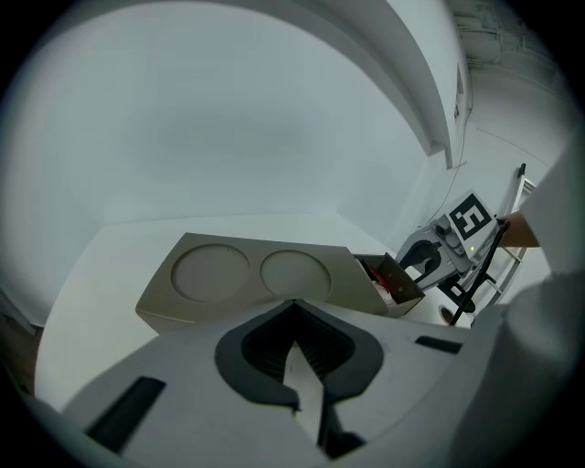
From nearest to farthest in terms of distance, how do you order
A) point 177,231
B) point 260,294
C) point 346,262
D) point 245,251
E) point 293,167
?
point 260,294 < point 245,251 < point 346,262 < point 177,231 < point 293,167

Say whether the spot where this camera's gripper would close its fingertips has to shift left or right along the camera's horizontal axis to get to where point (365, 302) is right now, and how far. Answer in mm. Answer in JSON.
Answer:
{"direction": "right", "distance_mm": 75}

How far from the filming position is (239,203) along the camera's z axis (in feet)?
1.214

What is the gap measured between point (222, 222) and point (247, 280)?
253 millimetres

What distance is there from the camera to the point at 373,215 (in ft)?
2.460

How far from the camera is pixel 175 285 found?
10.1cm

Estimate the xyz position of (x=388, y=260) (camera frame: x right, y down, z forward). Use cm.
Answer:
(18.9, 5.3, 24.0)

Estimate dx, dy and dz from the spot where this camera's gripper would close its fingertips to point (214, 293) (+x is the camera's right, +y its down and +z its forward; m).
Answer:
(-0.077, 0.000, -0.003)

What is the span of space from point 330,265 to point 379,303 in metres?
0.077

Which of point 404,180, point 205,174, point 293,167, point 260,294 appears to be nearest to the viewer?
point 260,294

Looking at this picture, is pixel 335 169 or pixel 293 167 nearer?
pixel 293 167

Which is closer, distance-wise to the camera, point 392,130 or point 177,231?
point 177,231

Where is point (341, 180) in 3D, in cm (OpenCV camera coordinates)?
(18.9, -20.7, 50.0)

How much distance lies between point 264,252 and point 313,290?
0.074 metres

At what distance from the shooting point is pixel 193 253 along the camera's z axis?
13.7cm

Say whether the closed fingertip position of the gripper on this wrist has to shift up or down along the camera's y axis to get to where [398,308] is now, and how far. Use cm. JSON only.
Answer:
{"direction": "down", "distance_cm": 5.5}

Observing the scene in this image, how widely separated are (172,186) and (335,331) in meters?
0.404

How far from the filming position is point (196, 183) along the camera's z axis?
28.7 cm

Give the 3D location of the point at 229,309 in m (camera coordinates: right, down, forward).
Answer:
(-0.051, 0.062, 0.099)

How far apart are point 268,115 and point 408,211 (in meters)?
1.389

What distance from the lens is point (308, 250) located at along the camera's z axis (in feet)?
0.628

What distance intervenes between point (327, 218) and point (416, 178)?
1.025 m

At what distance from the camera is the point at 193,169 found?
0.880ft

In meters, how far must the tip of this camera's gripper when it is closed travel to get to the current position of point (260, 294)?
0.039

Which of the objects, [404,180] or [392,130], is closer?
[392,130]

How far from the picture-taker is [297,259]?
0.570ft

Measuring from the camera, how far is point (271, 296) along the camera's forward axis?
0.391 ft
